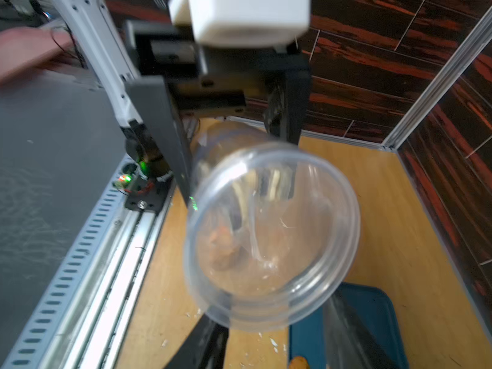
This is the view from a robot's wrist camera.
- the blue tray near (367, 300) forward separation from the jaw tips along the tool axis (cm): 21.9
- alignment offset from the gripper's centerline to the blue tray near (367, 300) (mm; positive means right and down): [+194, +304]
